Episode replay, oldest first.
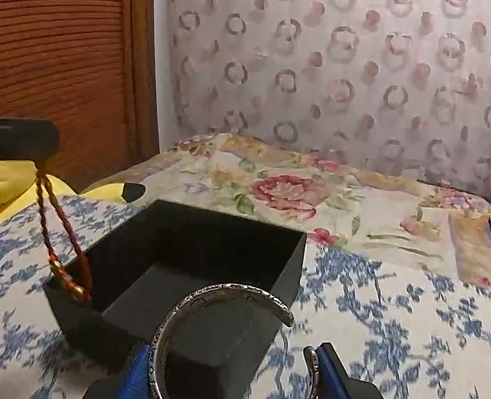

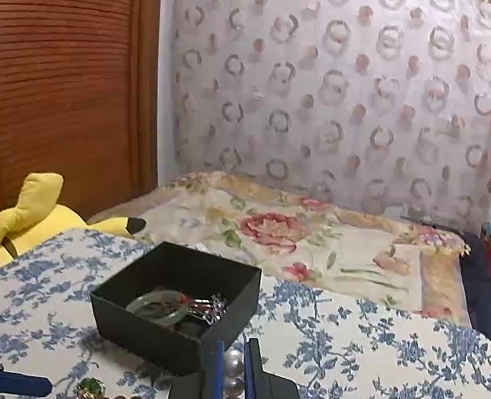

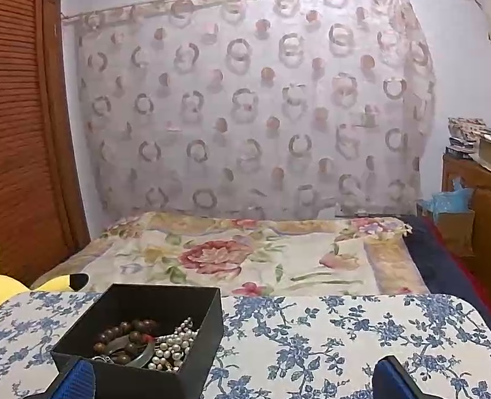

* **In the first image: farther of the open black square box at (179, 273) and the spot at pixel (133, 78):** The spot at pixel (133, 78).
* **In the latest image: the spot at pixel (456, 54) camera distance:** 71 inches.
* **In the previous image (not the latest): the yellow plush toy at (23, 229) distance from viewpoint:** 27 inches.
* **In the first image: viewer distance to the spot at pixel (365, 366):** 8 inches.
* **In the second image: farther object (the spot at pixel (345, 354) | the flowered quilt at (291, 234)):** The flowered quilt at (291, 234).
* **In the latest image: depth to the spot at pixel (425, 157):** 80 inches.
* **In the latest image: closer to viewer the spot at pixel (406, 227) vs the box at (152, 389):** The box at (152, 389).
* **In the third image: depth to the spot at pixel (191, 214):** 90 inches.
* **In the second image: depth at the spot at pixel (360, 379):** 11 inches.
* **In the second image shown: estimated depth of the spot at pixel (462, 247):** 46 inches.
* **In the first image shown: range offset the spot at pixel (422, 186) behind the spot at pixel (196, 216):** 38 inches.
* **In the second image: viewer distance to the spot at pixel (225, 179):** 63 inches.
